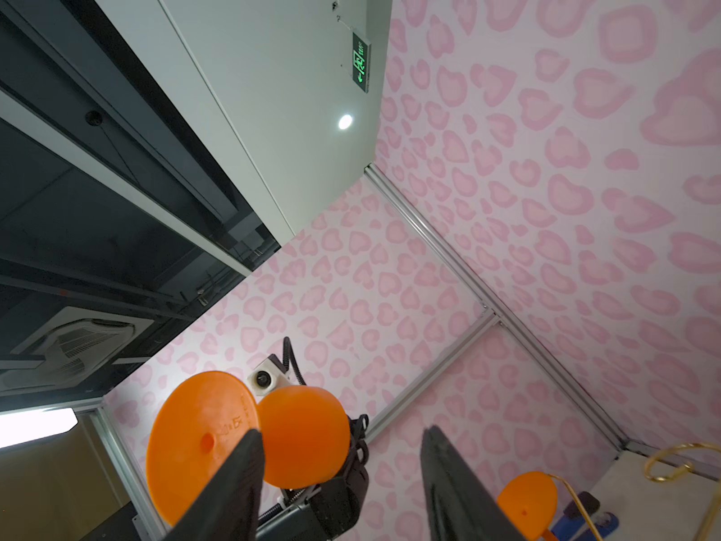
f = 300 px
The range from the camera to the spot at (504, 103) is 0.50 m.
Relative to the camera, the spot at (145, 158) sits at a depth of 2.33 m.
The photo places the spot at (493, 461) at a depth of 0.80 m.
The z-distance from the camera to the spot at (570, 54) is 0.39 m.
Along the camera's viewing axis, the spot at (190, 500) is 0.15 m out.
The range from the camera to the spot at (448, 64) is 0.53 m.
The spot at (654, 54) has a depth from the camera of 0.33 m.
